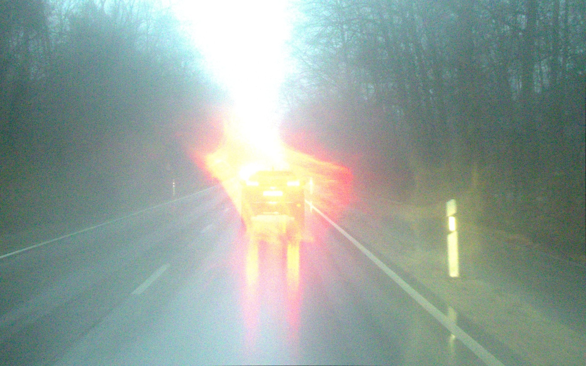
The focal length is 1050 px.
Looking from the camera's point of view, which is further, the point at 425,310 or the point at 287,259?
the point at 287,259

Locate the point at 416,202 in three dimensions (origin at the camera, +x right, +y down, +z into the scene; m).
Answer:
(1.75, 0.33, 14.55)

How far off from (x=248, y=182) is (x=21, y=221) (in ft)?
64.2

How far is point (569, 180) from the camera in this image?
29937 mm

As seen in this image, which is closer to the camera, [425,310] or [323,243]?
[425,310]

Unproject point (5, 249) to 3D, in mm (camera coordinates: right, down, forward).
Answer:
(-6245, 1515, 22886)

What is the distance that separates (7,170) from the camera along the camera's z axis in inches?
1739

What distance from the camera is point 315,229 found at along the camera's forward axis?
27671mm

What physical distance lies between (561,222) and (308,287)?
7588 millimetres

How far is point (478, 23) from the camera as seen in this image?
38.7 meters

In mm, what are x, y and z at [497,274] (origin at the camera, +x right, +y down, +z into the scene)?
(2835, 1292, 14335)

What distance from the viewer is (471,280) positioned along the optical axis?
49.6 feet

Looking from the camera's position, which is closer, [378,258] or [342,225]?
[378,258]

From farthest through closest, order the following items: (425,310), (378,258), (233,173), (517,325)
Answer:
(233,173)
(378,258)
(425,310)
(517,325)

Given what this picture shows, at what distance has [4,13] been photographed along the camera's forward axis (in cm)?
3830

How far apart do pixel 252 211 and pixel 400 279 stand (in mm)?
13232

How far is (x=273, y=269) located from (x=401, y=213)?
1348 centimetres

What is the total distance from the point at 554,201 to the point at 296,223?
8983 millimetres

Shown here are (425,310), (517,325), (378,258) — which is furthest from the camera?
(378,258)

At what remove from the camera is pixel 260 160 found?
27666mm

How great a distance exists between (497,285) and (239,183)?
14.0 m

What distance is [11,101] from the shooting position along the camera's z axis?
144 feet

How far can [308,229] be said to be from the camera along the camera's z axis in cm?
2775
